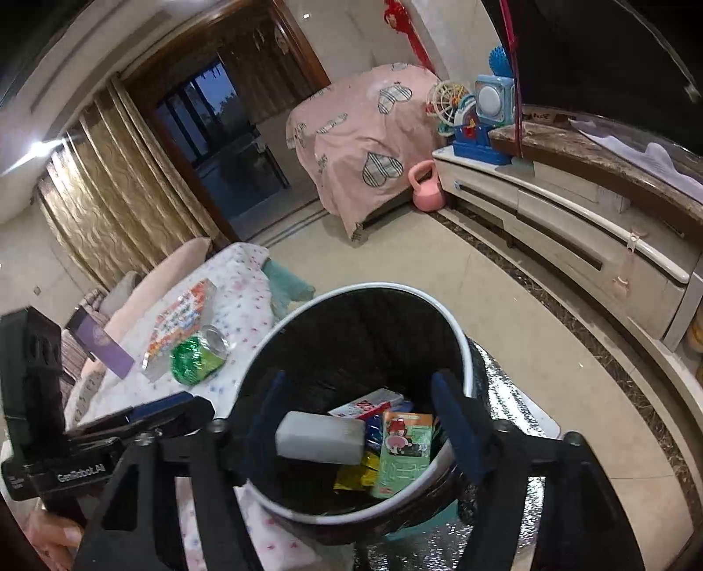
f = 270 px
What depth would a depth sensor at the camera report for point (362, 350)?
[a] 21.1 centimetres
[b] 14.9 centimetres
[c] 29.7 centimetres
c
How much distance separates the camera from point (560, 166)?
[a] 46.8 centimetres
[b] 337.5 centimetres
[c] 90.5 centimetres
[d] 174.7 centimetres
a
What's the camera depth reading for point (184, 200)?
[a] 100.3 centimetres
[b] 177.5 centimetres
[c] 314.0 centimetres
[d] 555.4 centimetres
b
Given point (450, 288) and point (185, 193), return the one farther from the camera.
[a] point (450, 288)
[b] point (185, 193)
b
